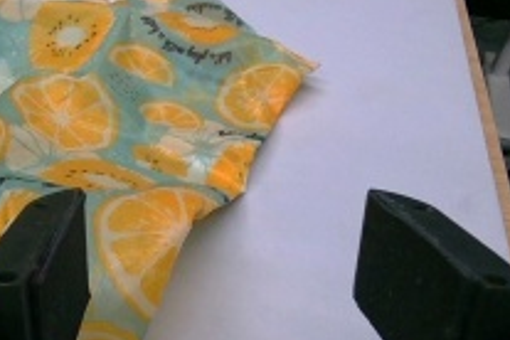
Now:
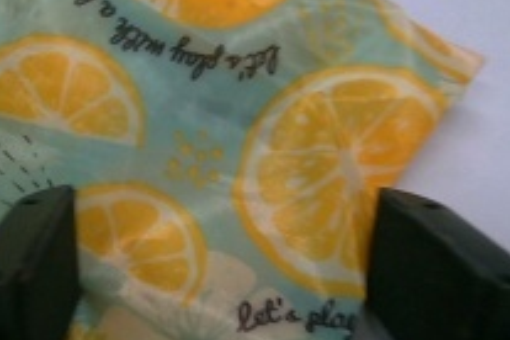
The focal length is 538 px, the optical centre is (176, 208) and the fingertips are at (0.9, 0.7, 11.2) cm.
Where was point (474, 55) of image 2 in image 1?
[315, 62]
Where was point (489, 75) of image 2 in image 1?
[323, 74]
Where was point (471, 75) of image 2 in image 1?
[315, 68]
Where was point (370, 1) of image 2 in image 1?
[268, 41]
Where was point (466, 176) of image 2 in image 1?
[316, 107]
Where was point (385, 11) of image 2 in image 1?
[274, 44]
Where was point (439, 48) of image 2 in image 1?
[299, 58]
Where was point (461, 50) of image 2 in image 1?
[307, 60]
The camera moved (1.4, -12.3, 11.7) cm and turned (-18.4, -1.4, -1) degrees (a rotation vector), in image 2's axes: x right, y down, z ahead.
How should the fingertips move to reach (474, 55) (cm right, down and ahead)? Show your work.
In image 1: (315, 62)
Lens distortion: small
Corrected for the turn = (315, 62) rotated by (18.4, 1.4, 1) degrees = (357, -148)
Shift in y = -148 - 55 = -203 px
Pixels from centre = -148 - 208 = -356 px
Depth = (focal length * move down - pixels from centre * move ahead) / shift = (538 * (-12.3) - (-356) * 11.7) / (-203) = (-6617.4 - (-4165.2)) / (-203) = -2452.2 / (-203) = 12.1 cm
Right of the camera = (x - centre x) * depth / focal length = (474 - 176) * 12.1 / 538 = 6.7 cm
Down from the camera = (y - centre y) * depth / focal length = (55 - 208) * 12.1 / 538 = -3.4 cm
From the fingertips = (right, down, depth) - fingertips = (6.7, -3.4, 12.1) - (0.9, 0.7, 11.2) = (5.8, -4.1, 0.9) cm
Between the fingers? no
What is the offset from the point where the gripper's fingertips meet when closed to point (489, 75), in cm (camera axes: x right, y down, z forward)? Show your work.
In image 1: (323, 74)
Lens distortion: small
Corrected for the turn = (323, 74) rotated by (18.4, 1.4, 1) degrees = (365, -132)
Shift in y = -132 - 75 = -207 px
Pixels from centre = -132 - 208 = -340 px
Depth = (focal length * move down - pixels from centre * move ahead) / shift = (538 * (-12.3) - (-340) * 11.7) / (-207) = (-6617.4 - (-3978)) / (-207) = -2639.4 / (-207) = 12.8 cm
Right of the camera = (x - centre x) * depth / focal length = (489 - 176) * 12.8 / 538 = 7.4 cm
Down from the camera = (y - centre y) * depth / focal length = (75 - 208) * 12.8 / 538 = -3.2 cm
From the fingertips = (right, down, depth) - fingertips = (7.4, -3.2, 12.8) - (0.9, 0.7, 11.2) = (6.5, -3.9, 1.6) cm
Between the fingers? no
